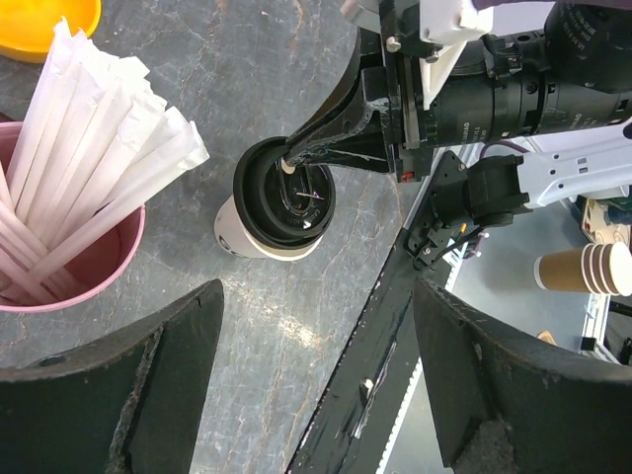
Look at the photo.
the yellow bowl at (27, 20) distance along gripper axis ... 27.5cm.
the yellow bowl left-right relation to gripper ... Left.
